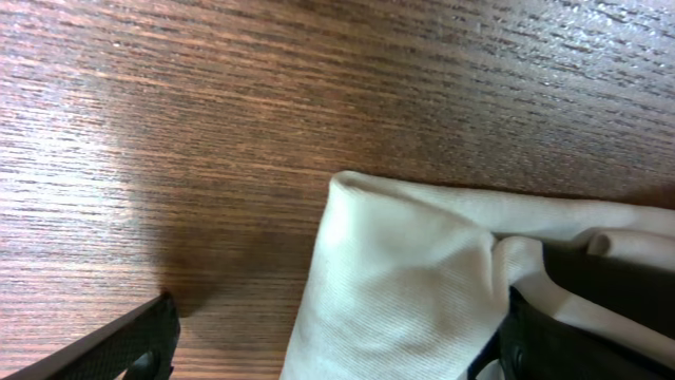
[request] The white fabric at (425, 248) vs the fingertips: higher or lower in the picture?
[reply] higher
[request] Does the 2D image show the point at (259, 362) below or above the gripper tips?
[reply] below
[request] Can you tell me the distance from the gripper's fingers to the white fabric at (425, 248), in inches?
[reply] 1.3
